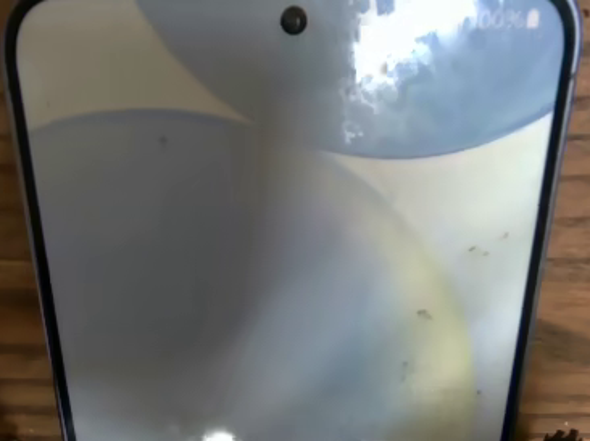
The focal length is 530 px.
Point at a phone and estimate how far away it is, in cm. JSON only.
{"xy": [287, 158], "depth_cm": 7.4}
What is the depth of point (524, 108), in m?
0.072
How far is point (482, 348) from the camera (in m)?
0.086
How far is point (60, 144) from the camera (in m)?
0.074
